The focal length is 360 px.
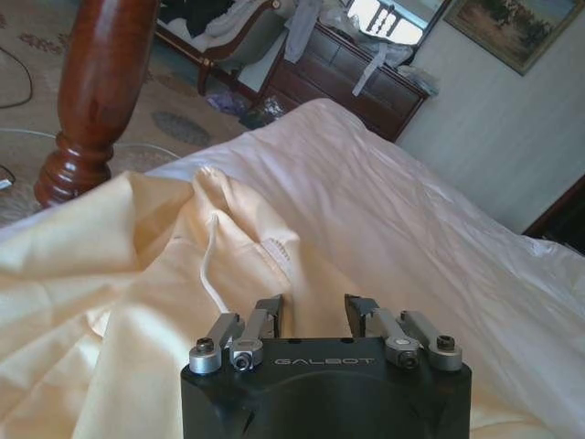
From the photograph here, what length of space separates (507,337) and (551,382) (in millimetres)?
82

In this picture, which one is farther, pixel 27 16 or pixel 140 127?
pixel 27 16

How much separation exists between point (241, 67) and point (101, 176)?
116.36 inches

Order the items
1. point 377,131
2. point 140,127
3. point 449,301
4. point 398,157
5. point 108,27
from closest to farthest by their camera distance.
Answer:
1. point 108,27
2. point 449,301
3. point 398,157
4. point 140,127
5. point 377,131

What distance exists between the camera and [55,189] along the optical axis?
0.55m

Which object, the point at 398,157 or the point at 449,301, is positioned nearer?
the point at 449,301

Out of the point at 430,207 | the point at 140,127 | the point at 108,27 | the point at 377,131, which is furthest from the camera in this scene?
the point at 377,131

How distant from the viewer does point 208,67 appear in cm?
271.6

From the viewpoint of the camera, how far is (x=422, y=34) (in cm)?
295.7

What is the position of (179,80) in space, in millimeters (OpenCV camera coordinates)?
(-891, -1100, 2765)

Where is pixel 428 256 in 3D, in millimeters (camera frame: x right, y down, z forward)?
(238, 59, 644)

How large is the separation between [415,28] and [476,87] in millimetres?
722

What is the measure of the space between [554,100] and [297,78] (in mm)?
2151

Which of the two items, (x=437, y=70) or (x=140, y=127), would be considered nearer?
(x=140, y=127)

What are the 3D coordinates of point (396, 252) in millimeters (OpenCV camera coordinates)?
(161, 47, 575)

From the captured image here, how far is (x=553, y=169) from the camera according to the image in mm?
3184

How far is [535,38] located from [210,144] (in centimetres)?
270.1

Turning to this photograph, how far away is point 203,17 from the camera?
2.66m

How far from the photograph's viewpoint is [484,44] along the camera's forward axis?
115.06 inches

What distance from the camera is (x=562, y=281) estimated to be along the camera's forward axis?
47.49 inches

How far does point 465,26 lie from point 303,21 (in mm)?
1344

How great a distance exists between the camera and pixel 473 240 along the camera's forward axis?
959 mm

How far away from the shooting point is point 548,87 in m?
2.96
